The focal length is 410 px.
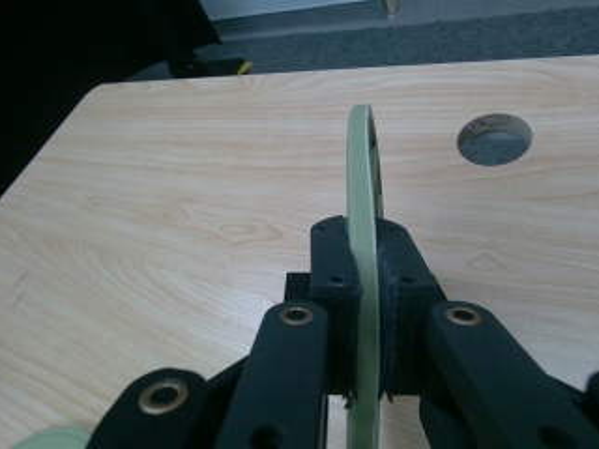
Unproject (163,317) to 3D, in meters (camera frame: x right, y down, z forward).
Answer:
(-0.103, 0.070, 0.314)

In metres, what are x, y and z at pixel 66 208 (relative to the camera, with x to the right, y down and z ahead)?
(-0.249, -0.017, 0.448)

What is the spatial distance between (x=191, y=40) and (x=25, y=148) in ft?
2.436

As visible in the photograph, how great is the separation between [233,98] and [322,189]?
184 millimetres

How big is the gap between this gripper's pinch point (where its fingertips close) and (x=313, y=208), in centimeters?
20.2

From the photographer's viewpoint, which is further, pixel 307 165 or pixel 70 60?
pixel 70 60

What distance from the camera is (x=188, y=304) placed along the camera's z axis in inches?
12.26

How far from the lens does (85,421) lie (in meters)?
0.291

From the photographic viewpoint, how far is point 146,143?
45.7cm

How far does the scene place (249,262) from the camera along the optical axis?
309 mm

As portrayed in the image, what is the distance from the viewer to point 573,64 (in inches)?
11.34

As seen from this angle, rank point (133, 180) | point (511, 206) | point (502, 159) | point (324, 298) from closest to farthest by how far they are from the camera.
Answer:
point (324, 298)
point (511, 206)
point (502, 159)
point (133, 180)

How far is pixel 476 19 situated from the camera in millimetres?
1210

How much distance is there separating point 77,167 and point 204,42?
1.310 meters

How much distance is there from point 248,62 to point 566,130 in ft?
4.799

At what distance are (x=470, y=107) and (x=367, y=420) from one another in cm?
28.4

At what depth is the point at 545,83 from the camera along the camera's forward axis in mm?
289

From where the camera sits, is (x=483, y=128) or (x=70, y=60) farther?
(x=70, y=60)

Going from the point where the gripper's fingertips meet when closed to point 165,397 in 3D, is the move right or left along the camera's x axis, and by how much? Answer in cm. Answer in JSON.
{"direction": "left", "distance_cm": 3.4}

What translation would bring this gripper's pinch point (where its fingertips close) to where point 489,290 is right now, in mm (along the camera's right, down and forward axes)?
(94, 32, 115)

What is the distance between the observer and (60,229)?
432mm

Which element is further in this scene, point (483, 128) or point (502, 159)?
point (483, 128)

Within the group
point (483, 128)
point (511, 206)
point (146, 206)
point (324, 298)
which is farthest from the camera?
point (146, 206)

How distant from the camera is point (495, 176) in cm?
26.5

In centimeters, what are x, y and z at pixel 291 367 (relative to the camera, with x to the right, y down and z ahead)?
(-0.1, 2.1, 6.0)

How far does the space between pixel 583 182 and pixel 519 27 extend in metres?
1.129

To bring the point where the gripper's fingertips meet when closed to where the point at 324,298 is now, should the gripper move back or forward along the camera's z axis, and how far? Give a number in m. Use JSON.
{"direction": "back", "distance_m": 0.032}
